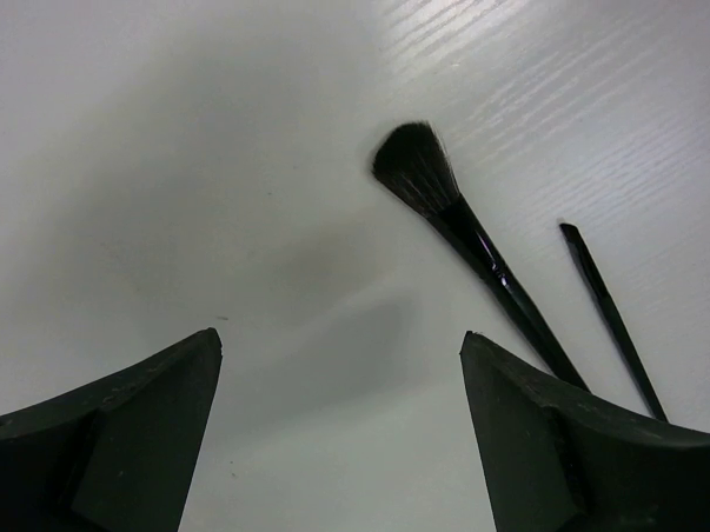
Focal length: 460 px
the large black brush @ (410, 165) lateral offset from jaws (millimetres; count right as positive): 24
the large black brush @ (410, 165) forward offset from the gripper tips along the gripper's pointing direction (millimetres): 52
